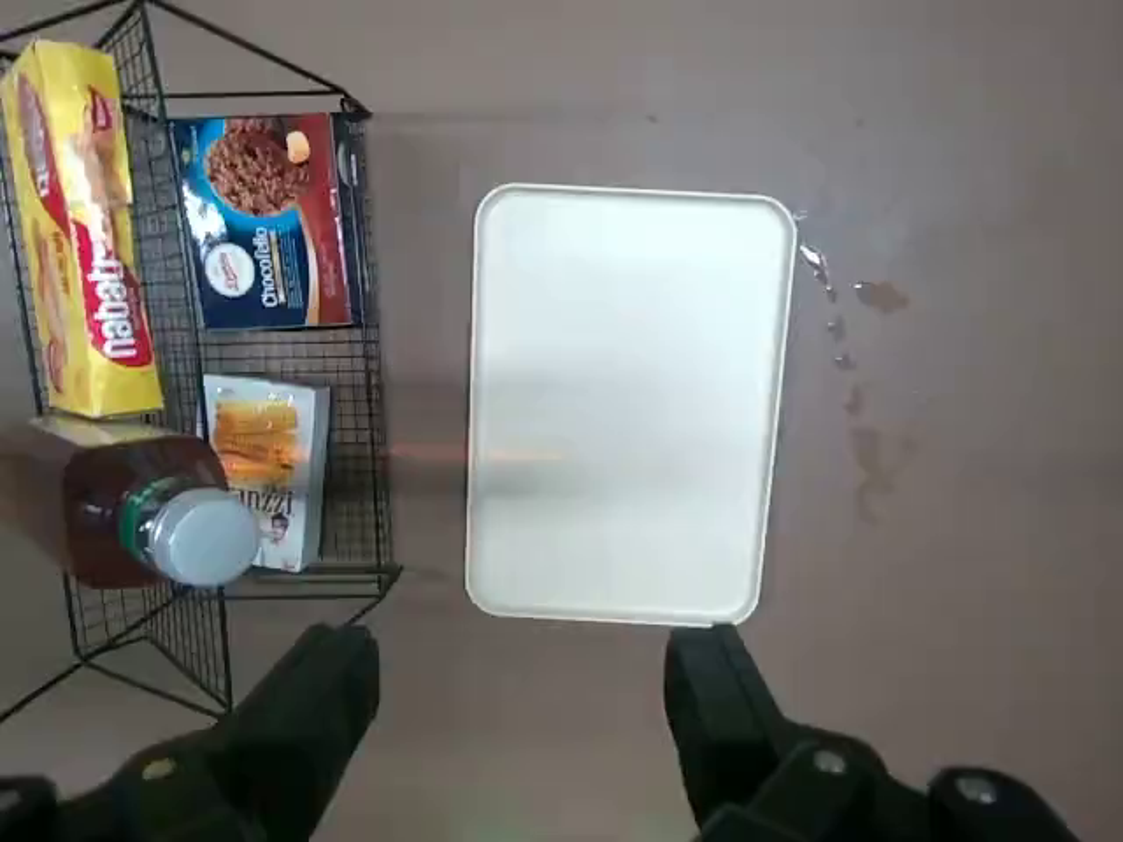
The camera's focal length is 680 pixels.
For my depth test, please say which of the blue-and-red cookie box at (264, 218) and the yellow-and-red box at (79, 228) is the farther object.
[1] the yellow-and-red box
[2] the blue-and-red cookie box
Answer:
2
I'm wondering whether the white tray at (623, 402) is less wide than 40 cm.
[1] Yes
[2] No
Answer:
1
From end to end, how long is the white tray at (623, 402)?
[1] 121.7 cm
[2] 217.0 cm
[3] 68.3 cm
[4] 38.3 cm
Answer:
4
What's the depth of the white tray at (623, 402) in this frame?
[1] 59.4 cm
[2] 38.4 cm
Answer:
1
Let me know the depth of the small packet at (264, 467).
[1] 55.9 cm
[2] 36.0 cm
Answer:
1
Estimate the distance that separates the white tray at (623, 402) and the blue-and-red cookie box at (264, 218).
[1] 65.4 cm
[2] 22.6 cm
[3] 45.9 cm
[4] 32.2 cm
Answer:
4
